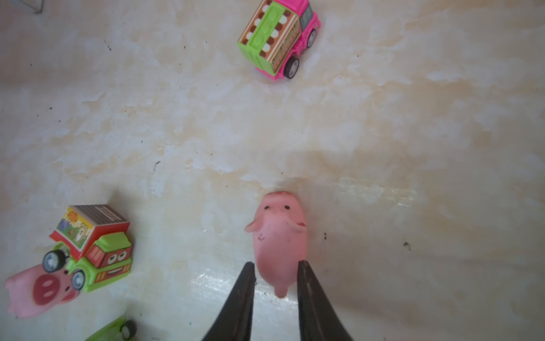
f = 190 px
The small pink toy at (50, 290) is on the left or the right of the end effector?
Left.
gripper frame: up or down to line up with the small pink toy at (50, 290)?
Down.
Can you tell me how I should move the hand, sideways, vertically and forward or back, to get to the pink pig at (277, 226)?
0.2 cm right, 1.6 cm up and 1.2 cm forward.
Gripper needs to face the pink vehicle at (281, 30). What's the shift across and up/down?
0.5 cm right and 10.1 cm up.
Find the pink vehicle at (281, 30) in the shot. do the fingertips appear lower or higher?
Lower.
